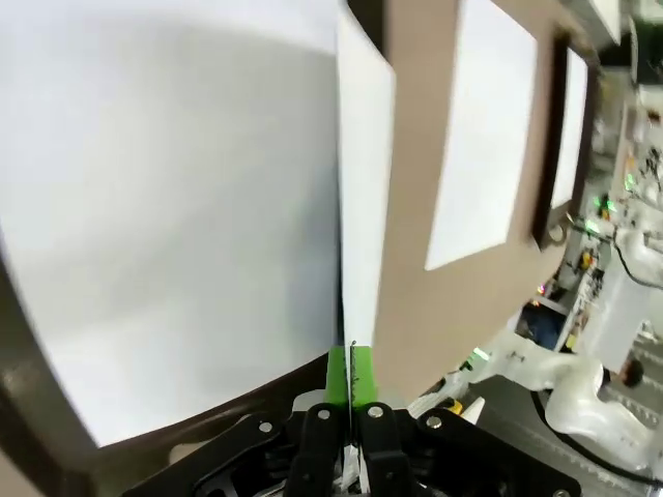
Q1. farther from camera: the point at (176, 250) or the point at (90, 31)?
A1. Comparing how far the point at (176, 250) and the point at (90, 31) are from the camera, the farther is the point at (176, 250).

Q2. Measure how far the point at (269, 372) and the point at (90, 31) are from each other. I need it in m.
A2. Measured in 3D, the distance from the point at (269, 372) to the point at (90, 31) is 0.253 m.

Q3. How far back from the lens is the point at (269, 372)? I need it in m.
A3. The camera is separated from the point at (269, 372) by 0.276 m.

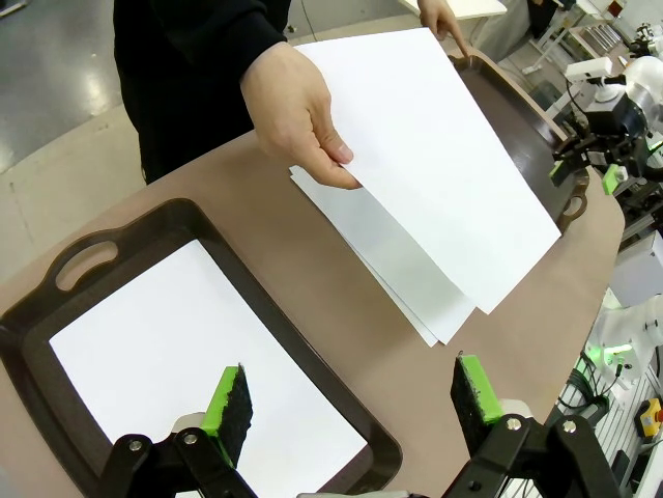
Q4. farther from camera: the tray sheet near (176, 362) or the point at (248, 28)?
A4. Comparing how far the tray sheet near (176, 362) and the point at (248, 28) are from the camera, the farther is the tray sheet near (176, 362).

Q5. Measure how far the tray sheet near (176, 362) and the point at (407, 359) are from each other. I need it in m.
A5. Measured in 3D, the distance from the tray sheet near (176, 362) to the point at (407, 359) is 0.262 m.

Q6. How far back from the lens is the point at (28, 247)? I need it in m.
A6. The camera is separated from the point at (28, 247) by 1.127 m.

